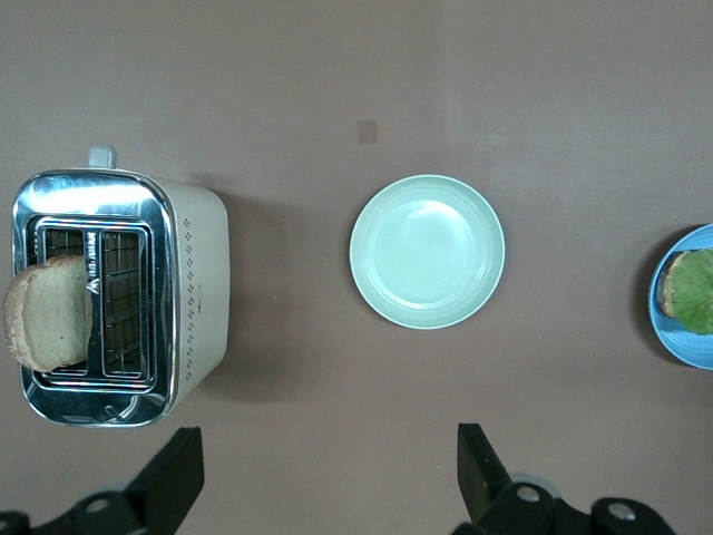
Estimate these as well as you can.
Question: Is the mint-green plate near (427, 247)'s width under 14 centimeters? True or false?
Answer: false

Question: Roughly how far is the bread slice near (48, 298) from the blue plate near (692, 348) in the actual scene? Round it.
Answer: 76 centimeters

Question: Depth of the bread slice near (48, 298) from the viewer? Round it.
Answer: 38 centimeters

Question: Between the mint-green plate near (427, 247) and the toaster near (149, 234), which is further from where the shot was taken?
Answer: the mint-green plate

